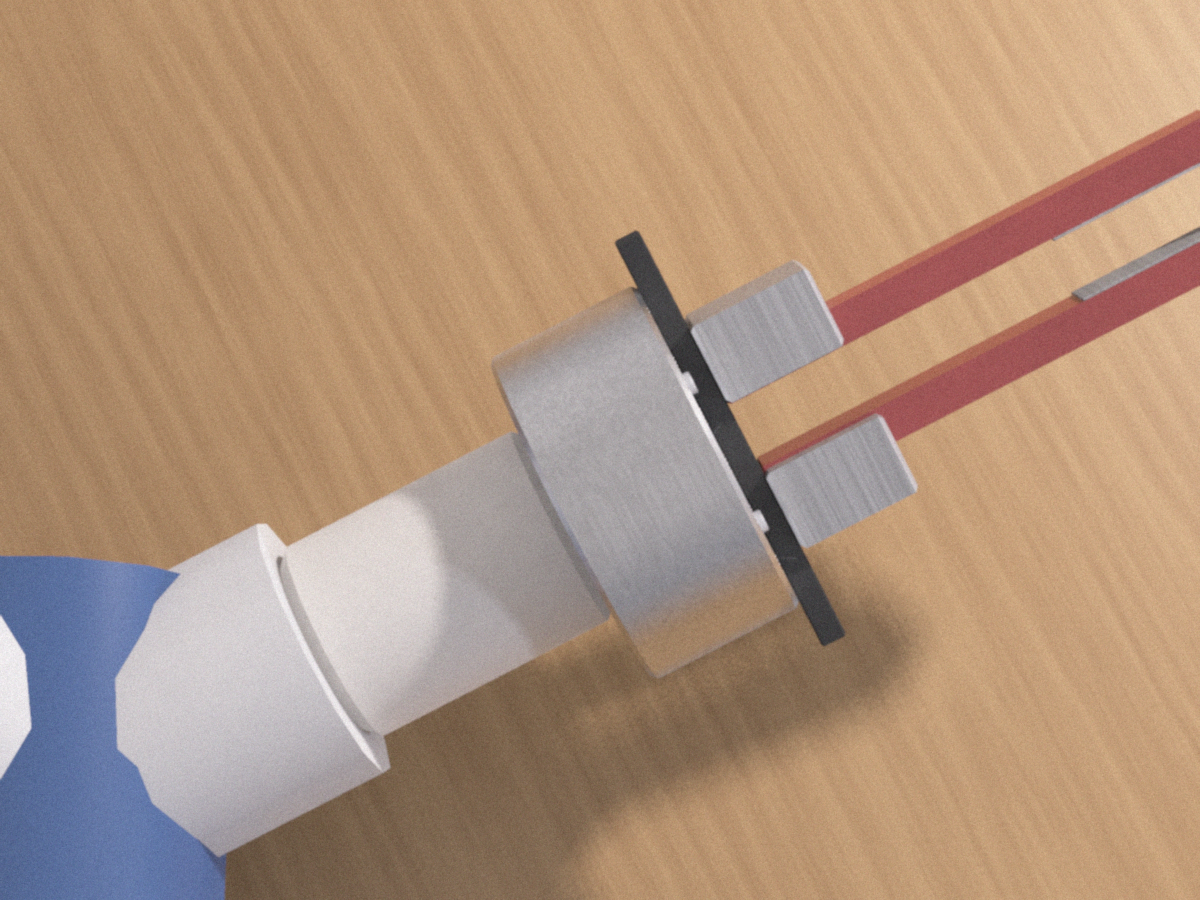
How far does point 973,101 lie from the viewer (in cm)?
83.3

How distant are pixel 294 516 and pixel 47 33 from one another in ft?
0.479

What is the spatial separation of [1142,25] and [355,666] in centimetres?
28.7

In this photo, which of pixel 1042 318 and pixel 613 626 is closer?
pixel 1042 318

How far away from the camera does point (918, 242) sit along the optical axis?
2.699ft

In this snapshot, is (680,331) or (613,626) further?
(613,626)

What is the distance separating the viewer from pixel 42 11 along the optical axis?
841 millimetres

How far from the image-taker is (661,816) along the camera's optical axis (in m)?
0.784

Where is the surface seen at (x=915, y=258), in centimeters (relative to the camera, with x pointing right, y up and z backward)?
(6.9, 4.2, -71.2)

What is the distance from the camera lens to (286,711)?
27.10 inches

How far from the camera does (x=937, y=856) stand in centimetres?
78.1

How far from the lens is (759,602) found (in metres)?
0.693

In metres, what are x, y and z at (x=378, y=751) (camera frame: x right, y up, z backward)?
(-0.049, -0.067, -0.719)

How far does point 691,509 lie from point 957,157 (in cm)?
19.1

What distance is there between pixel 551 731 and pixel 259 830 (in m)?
0.104

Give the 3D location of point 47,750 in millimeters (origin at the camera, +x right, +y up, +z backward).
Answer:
(-117, -63, -682)

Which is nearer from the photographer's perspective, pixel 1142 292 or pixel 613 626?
pixel 1142 292

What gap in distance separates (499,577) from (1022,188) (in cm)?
20.8

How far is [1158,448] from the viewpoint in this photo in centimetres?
80.8

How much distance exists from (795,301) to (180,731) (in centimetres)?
16.1

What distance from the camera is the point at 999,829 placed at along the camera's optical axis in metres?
0.783
